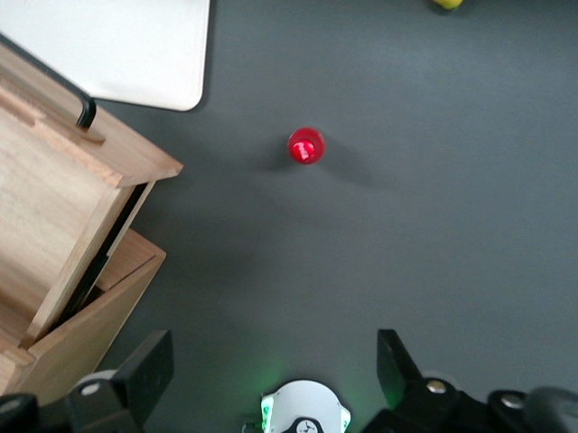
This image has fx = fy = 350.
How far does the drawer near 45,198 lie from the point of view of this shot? about 0.442 m
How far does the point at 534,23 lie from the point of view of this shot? about 0.528 m
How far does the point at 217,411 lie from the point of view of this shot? about 0.767 m
